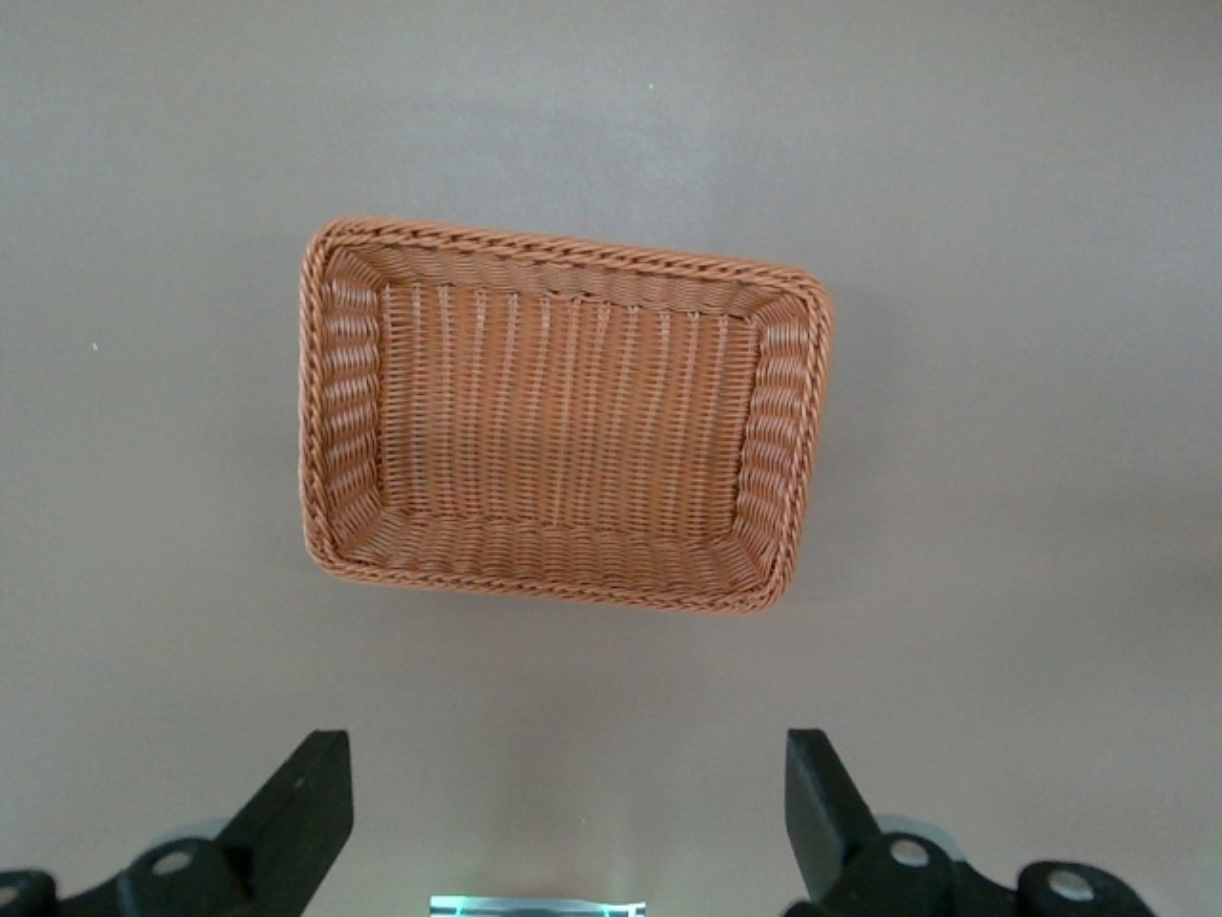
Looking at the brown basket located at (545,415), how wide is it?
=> 24.1 cm.
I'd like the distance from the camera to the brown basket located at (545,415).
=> 54.6 cm.
